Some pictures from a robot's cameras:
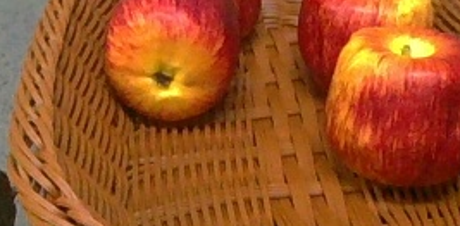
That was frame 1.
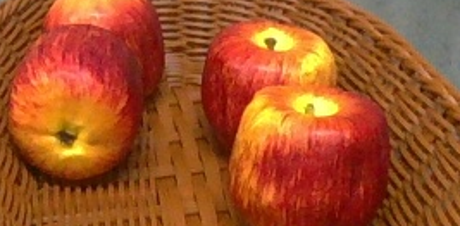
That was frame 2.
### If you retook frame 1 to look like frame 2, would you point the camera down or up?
up

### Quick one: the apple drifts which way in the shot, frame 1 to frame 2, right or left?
left

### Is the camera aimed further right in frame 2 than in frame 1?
yes

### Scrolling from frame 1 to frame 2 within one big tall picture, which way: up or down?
up

